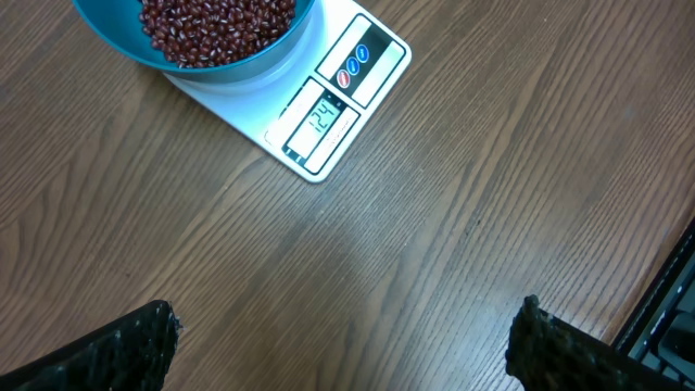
Determine whether the bowl @ <112, 23> is positioned to the right of the gripper in the frame. Write 1 for yes and 0 for no.
0
Teleop check — nudging the hand 0.12 m forward, would it still be short of the white scale @ <300, 109>? Write 1 for yes and 0 for no.
1
Where along the depth axis is the bowl @ <112, 23>, counting from the camera? A rough figure will do.
roughly 0.24 m
up or down in the picture so the gripper points at the bowl @ <112, 23>
up
sideways move needed to align with the white scale @ <300, 109>? A rough figure will do.
left 0.04 m
